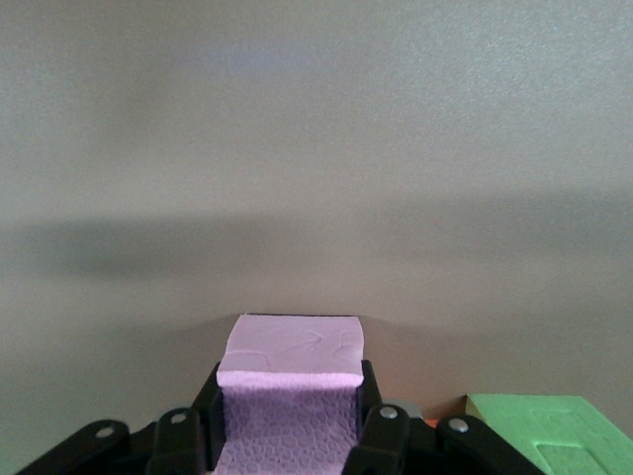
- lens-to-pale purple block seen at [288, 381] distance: 13cm
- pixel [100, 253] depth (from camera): 19cm
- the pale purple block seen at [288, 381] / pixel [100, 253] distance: 13cm
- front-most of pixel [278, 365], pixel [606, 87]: pixel [278, 365]
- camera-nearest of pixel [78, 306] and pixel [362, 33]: pixel [362, 33]
